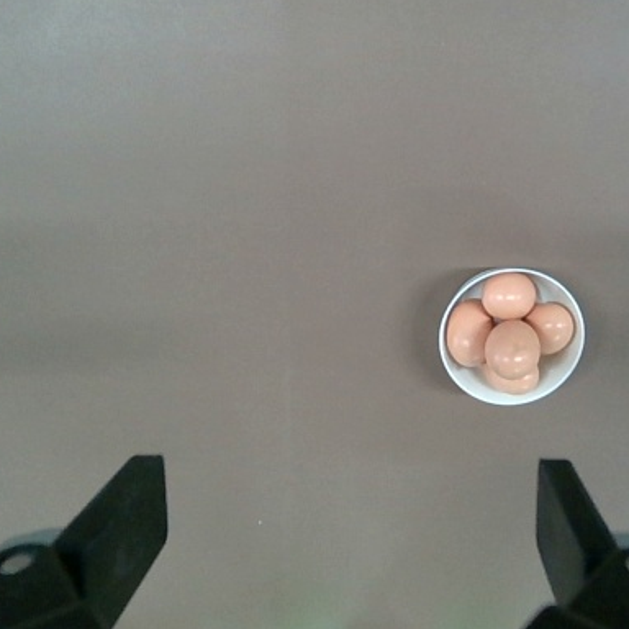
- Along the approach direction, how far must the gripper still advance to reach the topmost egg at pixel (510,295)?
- 34.1 centimeters
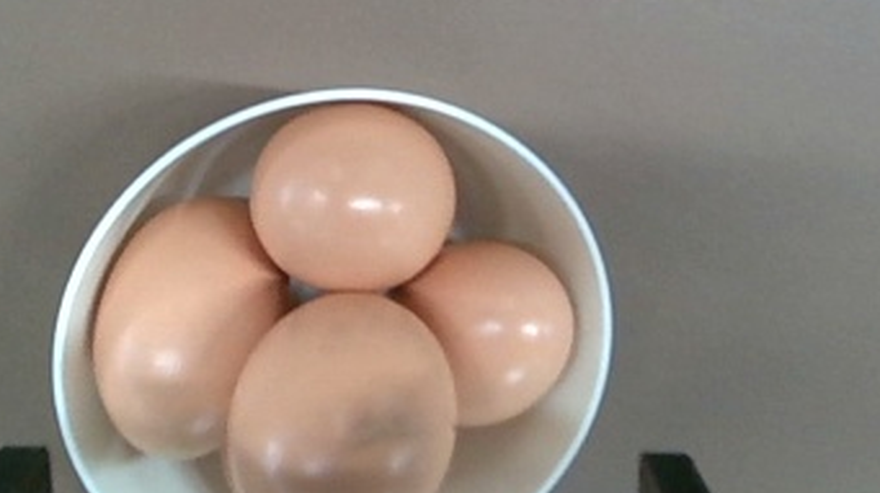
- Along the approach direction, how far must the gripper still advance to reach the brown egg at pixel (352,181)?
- 4.4 centimeters
